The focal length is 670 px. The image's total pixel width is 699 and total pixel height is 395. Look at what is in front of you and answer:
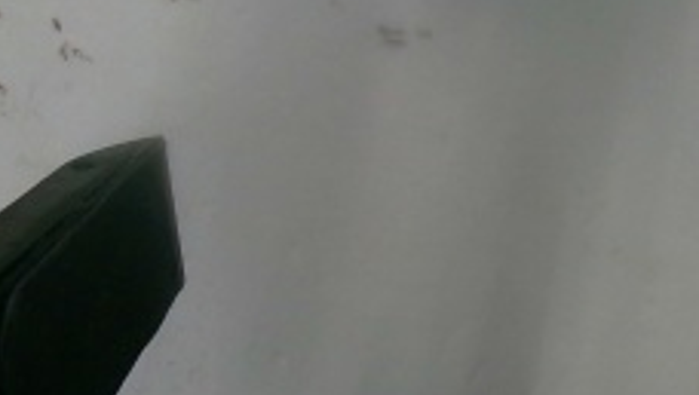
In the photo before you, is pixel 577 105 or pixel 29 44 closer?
pixel 577 105

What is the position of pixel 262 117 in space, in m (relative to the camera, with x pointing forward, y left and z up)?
(0.201, 0.025, 0.024)

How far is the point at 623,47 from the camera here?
18.9 cm

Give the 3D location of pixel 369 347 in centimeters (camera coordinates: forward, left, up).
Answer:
(19.3, -0.6, -4.2)

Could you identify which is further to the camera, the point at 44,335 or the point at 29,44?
the point at 29,44

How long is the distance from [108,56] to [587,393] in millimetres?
172

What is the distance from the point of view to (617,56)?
0.620 feet

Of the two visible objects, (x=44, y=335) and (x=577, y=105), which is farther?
(x=577, y=105)

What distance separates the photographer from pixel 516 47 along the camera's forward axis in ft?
0.633

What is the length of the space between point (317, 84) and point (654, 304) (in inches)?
4.60

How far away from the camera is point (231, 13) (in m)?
0.204

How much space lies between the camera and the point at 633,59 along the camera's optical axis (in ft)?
0.619

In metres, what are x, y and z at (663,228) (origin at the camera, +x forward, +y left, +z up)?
(0.185, -0.091, -0.009)

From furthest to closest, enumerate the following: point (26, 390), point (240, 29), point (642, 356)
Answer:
point (240, 29) → point (642, 356) → point (26, 390)

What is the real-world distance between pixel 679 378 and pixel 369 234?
9.6 cm

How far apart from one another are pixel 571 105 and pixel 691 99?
0.036 m

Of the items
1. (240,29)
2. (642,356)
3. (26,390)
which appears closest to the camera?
(26,390)

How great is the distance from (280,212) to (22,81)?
90 mm

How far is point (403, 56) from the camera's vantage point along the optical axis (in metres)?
0.197

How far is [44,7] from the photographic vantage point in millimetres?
212

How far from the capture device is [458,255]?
0.629 feet

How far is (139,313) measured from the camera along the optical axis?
90mm
